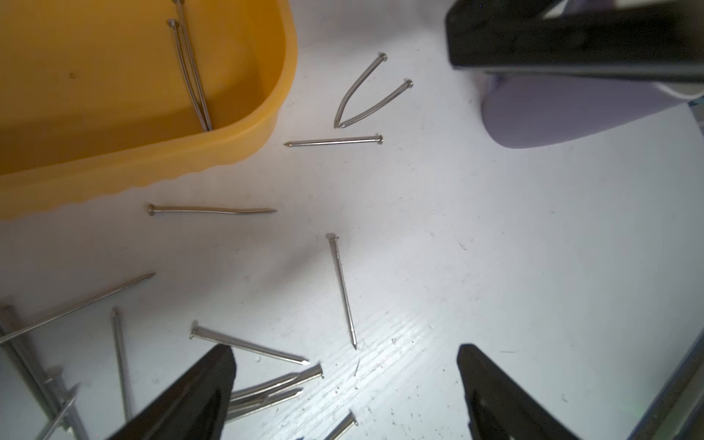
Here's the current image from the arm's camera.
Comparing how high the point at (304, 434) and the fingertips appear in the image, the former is lower.
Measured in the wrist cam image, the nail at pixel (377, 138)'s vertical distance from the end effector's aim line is 51 millimetres up.
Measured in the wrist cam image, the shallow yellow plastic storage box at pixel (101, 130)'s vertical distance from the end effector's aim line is 64 millimetres up.
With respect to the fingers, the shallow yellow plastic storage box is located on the left.
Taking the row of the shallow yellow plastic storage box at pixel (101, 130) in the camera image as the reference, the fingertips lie below it.
